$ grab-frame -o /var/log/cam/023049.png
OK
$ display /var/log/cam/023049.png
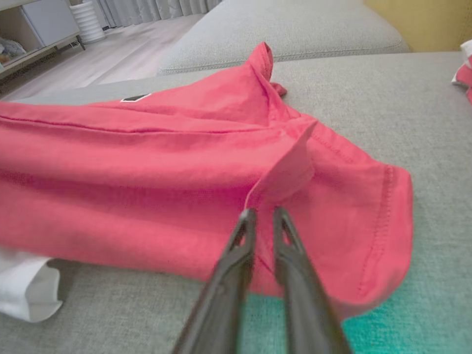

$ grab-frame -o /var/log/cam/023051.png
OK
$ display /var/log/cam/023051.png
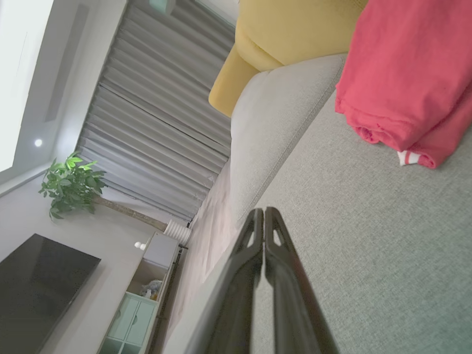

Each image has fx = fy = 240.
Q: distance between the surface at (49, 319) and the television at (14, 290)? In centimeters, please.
40.2 cm or so.

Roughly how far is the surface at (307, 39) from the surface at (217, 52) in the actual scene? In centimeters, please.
Just about 298.7 cm.

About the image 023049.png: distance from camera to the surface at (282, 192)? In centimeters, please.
Close to 11.5 cm.

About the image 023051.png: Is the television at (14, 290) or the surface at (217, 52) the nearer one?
the television at (14, 290)

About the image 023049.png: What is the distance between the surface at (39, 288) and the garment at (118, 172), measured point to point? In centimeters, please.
My estimate is 6.3 cm.

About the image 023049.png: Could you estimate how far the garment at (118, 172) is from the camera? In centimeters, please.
Estimated at 13.0 cm.

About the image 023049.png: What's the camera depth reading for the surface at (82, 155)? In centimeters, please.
It's 14.3 cm away.

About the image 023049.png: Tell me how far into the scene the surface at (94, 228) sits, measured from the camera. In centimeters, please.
The depth is 12.3 cm.

